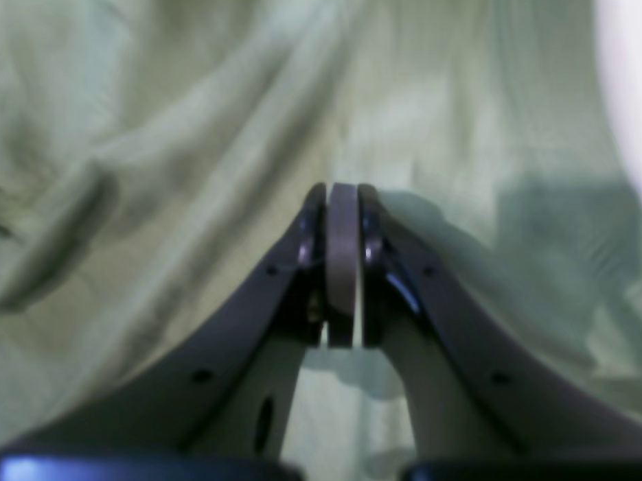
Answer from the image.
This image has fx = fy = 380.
Depth estimate for the point at (x=386, y=42), please. Report lengths in inches. Digits only.
5.4

Find out if the point at (x=11, y=257) is farther than 5 inches from the camera
yes

Checking: how far is the point at (x=596, y=245) from my camera right now (inches)? Digits only.
4.9

Along the viewing direction, how far away is the point at (x=48, y=31) (inches)? Digits only.
7.8

Compare the point at (x=546, y=107) with the point at (x=79, y=132): which one is closer to the camera?
point at (x=546, y=107)

Could you estimate how far the point at (x=601, y=174) is from the camera (inches)? Digits only.
4.7

